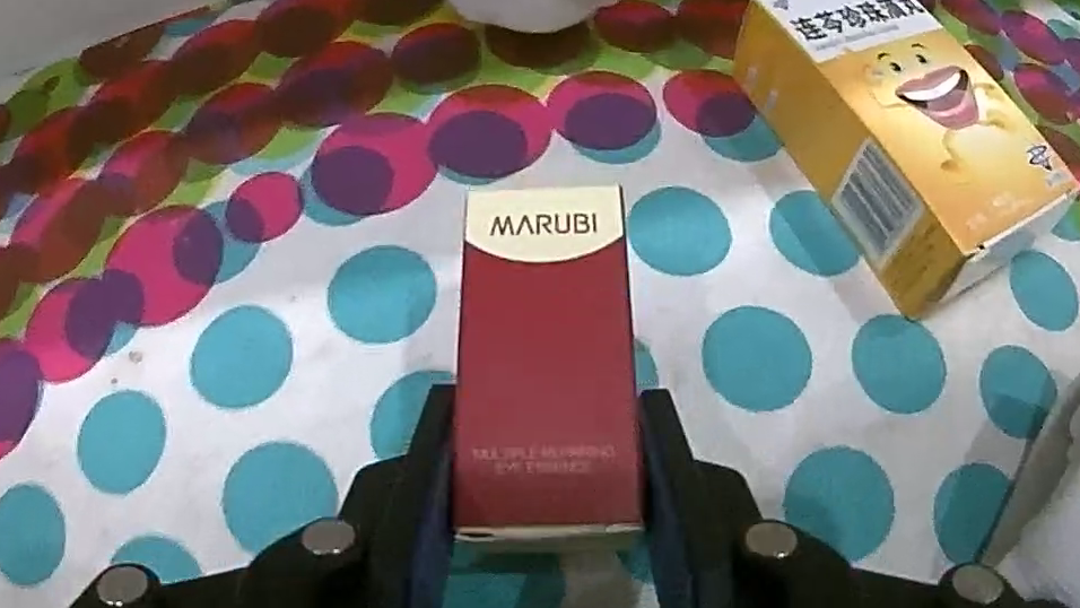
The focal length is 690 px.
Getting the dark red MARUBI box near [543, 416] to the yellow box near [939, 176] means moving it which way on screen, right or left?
Right
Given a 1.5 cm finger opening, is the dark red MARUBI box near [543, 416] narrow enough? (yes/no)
No
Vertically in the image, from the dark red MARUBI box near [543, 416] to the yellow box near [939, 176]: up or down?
Up
